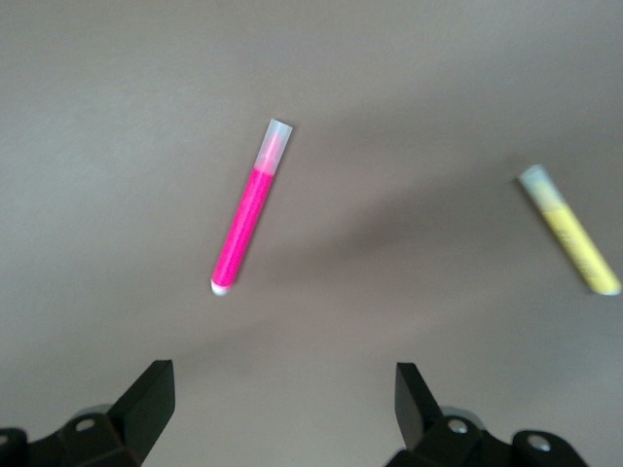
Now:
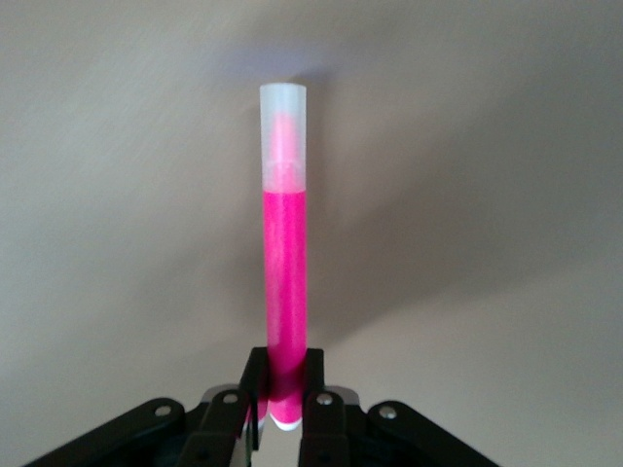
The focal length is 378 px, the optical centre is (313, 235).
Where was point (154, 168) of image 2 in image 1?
[136, 210]
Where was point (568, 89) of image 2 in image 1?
[365, 203]
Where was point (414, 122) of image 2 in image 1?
[284, 207]
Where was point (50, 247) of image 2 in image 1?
[60, 247]
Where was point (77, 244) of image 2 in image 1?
[78, 247]
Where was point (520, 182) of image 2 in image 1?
[341, 247]
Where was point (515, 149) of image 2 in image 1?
[338, 229]
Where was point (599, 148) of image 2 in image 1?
[383, 235]
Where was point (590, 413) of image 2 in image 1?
[391, 404]
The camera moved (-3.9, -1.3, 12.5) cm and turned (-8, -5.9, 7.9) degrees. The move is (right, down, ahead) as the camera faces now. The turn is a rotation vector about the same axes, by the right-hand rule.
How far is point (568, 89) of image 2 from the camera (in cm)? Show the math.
In image 1: (365, 203)
Lens distortion: small
With the camera's turn undone = (365, 203) rotated by (8, 5.9, -7.9) degrees = (398, 138)
Disparity in x = 398 - 568 = -170 px
Pixels from centre = 398 - 313 = 85 px
Depth = (focal length × move right - pixels from centre × move ahead) / disparity = (378 × (-3.9) - 85 × 12.5) / (-170) = (-1474.2 - 1062.5) / (-170) = -2536.7 / (-170) = 14.9 cm
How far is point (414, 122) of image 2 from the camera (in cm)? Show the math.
In image 1: (284, 207)
Lens distortion: small
With the camera's turn undone = (284, 207) rotated by (8, 5.9, -7.9) degrees = (315, 155)
Disparity in x = 315 - 414 = -99 px
Pixels from centre = 315 - 313 = 2 px
Depth = (focal length × move right - pixels from centre × move ahead) / disparity = (378 × (-3.9) - 2 × 12.5) / (-99) = (-1474.2 - 25) / (-99) = -1499.2 / (-99) = 15.1 cm
